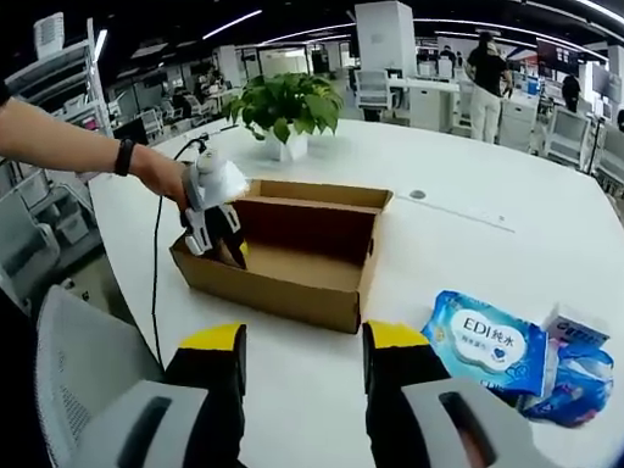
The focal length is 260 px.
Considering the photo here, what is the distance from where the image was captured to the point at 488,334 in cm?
23.7

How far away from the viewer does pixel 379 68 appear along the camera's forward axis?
4365 millimetres

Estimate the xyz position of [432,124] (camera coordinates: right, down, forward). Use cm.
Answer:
(148.2, -129.8, 269.2)

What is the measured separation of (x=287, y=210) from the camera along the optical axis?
44.2cm

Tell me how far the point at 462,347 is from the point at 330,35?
6.66 metres

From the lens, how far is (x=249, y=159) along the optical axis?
893 mm

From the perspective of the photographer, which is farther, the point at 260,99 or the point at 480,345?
the point at 260,99

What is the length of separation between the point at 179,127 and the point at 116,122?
1613 mm

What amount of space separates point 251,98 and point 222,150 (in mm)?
433

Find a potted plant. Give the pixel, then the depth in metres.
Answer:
[285, 106], 0.672 metres

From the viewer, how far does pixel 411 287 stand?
36.7 centimetres

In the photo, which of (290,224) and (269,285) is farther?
(290,224)

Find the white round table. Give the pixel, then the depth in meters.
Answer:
[484,230], 0.435 meters

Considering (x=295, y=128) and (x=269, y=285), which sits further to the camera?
(x=295, y=128)

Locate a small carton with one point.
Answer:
[577,327]

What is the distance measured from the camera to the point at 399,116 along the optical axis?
3.15 meters

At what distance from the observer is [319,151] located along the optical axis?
2.818ft

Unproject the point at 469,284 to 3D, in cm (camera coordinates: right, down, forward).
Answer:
(24.8, 8.4, 34.6)

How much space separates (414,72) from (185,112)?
523.7 cm

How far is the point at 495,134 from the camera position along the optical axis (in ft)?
6.73
